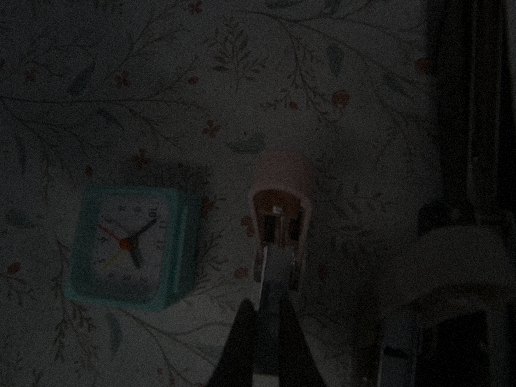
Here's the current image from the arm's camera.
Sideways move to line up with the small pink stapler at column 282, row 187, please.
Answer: Relative to the jaws, the side-to-side position of the small pink stapler at column 282, row 187 is 0.6 cm to the right.
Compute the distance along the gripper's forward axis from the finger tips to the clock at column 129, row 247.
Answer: Ignoring sideways offset, the clock at column 129, row 247 is ahead of the fingertips along the gripper's pointing direction by 3.0 cm.
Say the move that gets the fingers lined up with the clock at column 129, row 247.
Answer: Before approaching the clock at column 129, row 247, the arm must first move 7.3 cm to the left and 0.8 cm up.
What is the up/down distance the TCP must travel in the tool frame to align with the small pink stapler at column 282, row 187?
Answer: In the end effector frame, the vertical misalignment between the approach axis and the small pink stapler at column 282, row 187 is 5.8 cm up.
